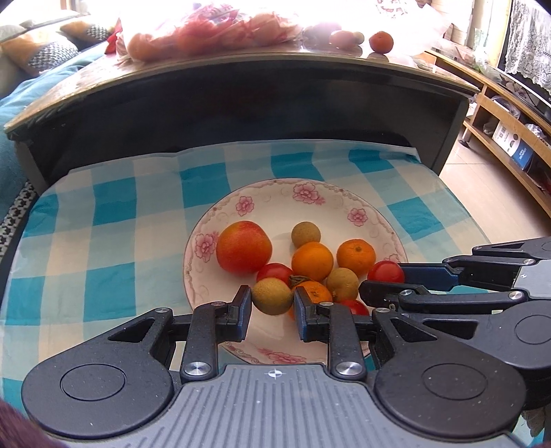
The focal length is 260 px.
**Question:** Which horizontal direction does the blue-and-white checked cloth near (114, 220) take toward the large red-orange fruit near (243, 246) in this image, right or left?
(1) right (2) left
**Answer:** (1) right

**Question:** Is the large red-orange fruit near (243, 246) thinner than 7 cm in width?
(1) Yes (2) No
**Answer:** (1) Yes

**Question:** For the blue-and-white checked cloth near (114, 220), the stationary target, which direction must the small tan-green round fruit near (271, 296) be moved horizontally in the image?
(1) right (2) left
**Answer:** (2) left

